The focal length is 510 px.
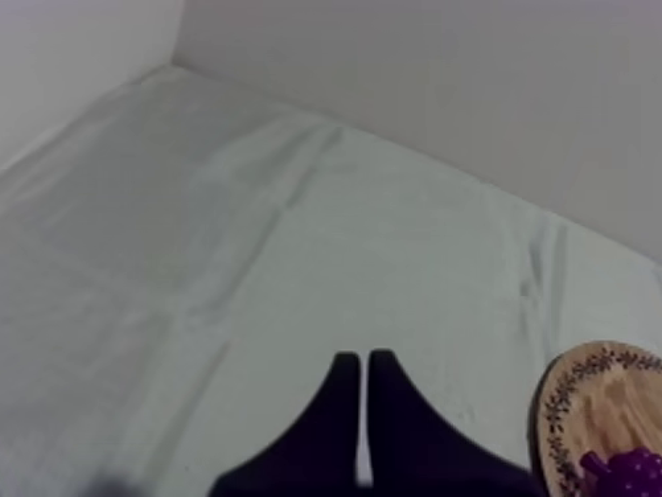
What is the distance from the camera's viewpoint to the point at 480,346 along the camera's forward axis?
417 millimetres

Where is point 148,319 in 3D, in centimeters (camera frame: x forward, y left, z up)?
(34.5, 13.0, -5.0)

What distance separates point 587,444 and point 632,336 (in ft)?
0.685

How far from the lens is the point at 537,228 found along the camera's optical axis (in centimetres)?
60.6

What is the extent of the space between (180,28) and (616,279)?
0.685 metres

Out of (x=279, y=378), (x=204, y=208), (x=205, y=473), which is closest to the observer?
(x=205, y=473)

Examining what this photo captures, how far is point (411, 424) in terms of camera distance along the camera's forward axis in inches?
3.20

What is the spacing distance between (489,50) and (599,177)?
0.753 ft

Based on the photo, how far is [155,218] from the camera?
428 mm

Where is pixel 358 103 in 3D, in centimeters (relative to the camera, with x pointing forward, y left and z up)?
(65.7, -3.6, 19.1)

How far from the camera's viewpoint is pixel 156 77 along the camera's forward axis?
638 millimetres

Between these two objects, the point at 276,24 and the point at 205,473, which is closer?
the point at 205,473

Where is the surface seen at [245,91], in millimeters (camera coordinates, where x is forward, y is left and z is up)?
(663, 117, 211)

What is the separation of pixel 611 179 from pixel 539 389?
0.377 meters

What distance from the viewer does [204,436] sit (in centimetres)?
28.6

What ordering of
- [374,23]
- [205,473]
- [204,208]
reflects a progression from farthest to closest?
[374,23], [204,208], [205,473]

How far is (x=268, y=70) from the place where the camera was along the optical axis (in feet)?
2.169

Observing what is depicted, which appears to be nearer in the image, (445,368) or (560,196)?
(445,368)

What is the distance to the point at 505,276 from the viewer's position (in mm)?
507

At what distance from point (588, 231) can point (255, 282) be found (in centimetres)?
48.9

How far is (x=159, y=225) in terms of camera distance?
0.424 m

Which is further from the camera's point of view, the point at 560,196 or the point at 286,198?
the point at 560,196

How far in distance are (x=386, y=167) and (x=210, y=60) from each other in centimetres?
29.8
